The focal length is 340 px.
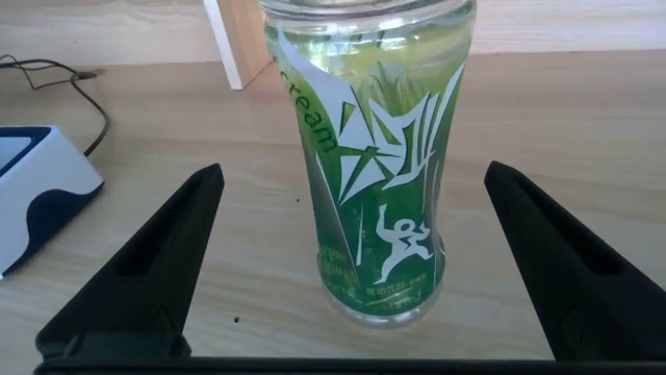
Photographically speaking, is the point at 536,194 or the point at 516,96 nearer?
the point at 536,194

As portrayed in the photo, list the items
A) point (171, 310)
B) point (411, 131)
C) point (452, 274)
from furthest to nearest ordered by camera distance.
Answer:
point (452, 274) > point (411, 131) > point (171, 310)

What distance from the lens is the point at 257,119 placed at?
34.8 centimetres

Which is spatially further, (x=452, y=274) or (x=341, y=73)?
(x=452, y=274)

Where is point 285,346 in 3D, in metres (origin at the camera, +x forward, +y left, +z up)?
(0.169, 0.024, -0.078)

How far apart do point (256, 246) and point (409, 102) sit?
153 millimetres

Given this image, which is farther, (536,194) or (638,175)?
(638,175)

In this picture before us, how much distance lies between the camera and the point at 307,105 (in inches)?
4.12

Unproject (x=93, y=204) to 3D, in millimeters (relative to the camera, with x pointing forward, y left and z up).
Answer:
(295, 209, -14)

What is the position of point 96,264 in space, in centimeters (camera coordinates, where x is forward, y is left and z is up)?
(24.2, 16.9, -5.3)

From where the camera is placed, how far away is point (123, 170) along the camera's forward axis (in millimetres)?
325

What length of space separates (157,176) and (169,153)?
32 mm

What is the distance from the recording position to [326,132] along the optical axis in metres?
0.109

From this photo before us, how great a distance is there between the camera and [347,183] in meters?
0.121

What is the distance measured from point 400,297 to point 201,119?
0.296 meters

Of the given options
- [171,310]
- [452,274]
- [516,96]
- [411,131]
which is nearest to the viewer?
[171,310]

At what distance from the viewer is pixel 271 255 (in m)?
0.213

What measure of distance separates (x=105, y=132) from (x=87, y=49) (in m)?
0.307

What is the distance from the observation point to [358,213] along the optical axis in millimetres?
129

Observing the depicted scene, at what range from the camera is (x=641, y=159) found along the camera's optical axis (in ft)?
0.794

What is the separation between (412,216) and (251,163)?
7.51 inches

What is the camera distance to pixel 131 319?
66 mm

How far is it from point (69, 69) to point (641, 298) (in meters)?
0.748
